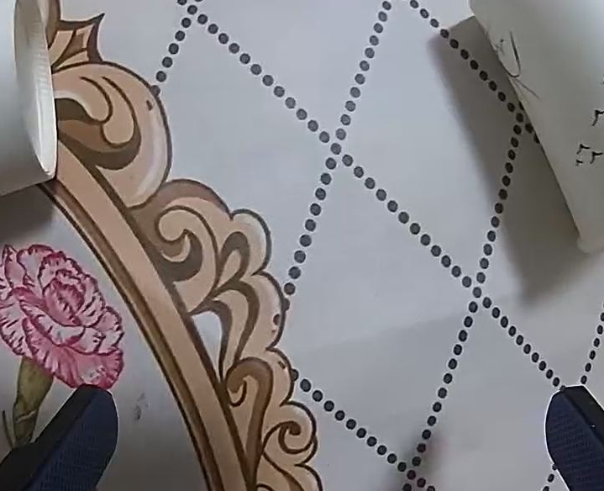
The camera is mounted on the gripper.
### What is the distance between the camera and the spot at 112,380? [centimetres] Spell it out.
Fourteen centimetres.

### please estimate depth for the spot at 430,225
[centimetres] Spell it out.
Sixteen centimetres.

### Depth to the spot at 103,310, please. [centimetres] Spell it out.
Fourteen centimetres.

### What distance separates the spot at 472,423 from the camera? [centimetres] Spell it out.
Sixteen centimetres.

